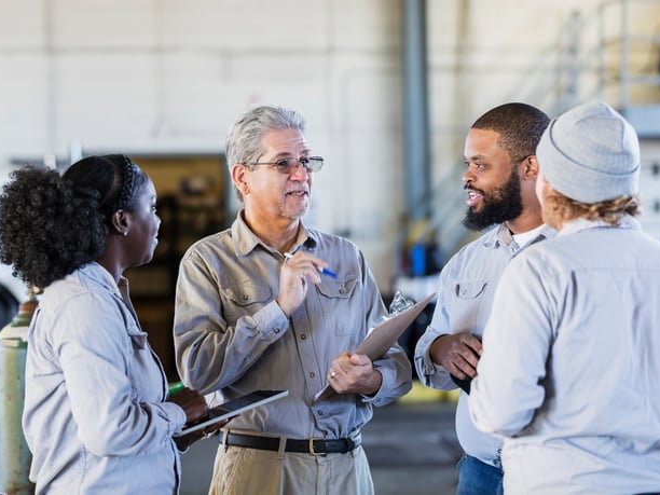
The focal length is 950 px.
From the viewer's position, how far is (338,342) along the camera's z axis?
271 cm

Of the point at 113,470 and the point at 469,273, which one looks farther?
the point at 469,273

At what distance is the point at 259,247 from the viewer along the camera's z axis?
2781 mm

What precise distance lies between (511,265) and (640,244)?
0.27 m

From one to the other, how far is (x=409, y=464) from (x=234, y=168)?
4299 millimetres

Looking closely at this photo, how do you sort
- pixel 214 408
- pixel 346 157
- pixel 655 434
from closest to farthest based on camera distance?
pixel 655 434 < pixel 214 408 < pixel 346 157

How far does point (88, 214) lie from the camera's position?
2.16 m

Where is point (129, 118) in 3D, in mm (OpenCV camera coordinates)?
(-2064, -1335, 9814)

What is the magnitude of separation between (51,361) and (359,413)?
3.14 ft

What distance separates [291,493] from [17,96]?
8.12 metres

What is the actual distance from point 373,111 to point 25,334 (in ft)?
23.5

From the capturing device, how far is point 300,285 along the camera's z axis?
2.53 meters

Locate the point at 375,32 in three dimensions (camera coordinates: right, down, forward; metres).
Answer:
(0.49, -2.27, 10.08)

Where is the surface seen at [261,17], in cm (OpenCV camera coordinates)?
(-72, -240, 994)

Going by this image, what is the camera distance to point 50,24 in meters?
9.74

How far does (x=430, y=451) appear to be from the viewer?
707 centimetres

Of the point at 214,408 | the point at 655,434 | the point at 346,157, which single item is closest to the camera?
the point at 655,434

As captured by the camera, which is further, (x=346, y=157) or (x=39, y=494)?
(x=346, y=157)

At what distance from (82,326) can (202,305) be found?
65 centimetres

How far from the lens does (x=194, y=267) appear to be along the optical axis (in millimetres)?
2715

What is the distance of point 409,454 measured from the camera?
6.96 meters

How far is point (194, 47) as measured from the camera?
9868mm

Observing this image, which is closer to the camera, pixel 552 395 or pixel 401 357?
pixel 552 395
